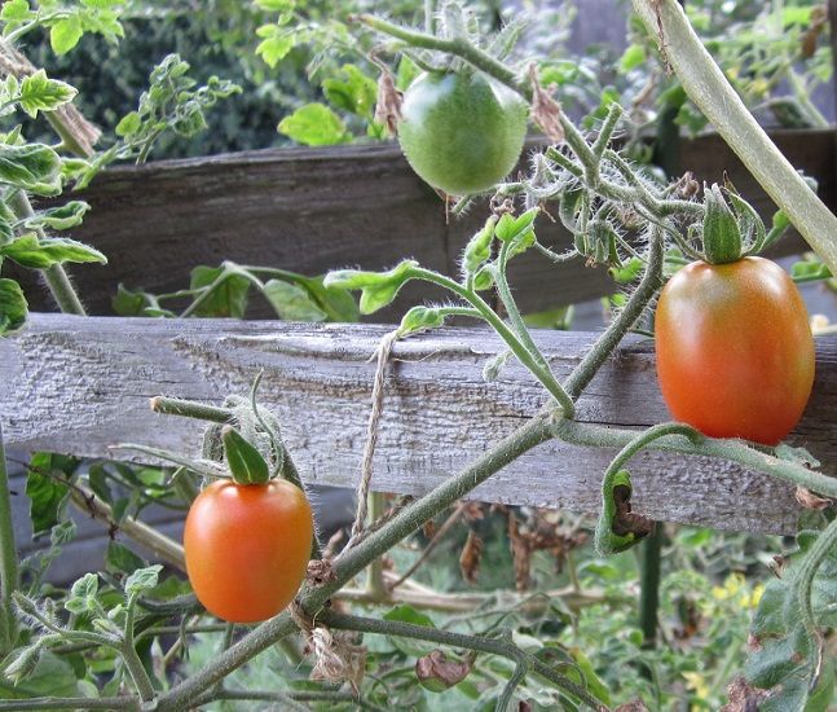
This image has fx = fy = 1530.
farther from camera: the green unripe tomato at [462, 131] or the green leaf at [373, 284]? My answer is the green leaf.
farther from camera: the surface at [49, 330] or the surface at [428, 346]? My answer is the surface at [49, 330].
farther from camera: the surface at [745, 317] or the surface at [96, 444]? My answer is the surface at [96, 444].
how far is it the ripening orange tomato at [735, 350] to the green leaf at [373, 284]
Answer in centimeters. 10.3 cm
